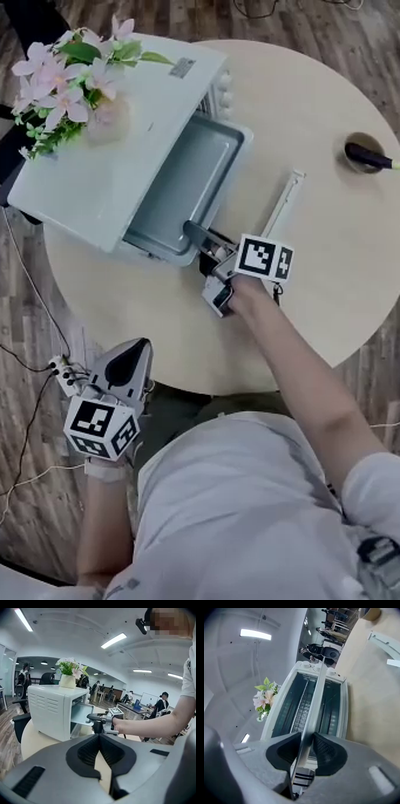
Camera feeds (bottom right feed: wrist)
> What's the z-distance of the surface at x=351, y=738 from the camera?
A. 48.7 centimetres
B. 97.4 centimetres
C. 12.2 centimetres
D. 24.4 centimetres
C
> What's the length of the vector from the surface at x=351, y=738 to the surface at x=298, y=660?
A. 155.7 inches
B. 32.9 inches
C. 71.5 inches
A
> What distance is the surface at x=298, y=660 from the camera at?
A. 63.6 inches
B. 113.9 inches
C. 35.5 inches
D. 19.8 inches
B
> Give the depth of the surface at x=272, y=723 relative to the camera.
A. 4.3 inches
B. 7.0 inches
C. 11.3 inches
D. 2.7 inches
B
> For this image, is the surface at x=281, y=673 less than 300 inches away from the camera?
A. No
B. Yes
B
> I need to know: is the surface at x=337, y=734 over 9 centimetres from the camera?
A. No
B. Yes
B
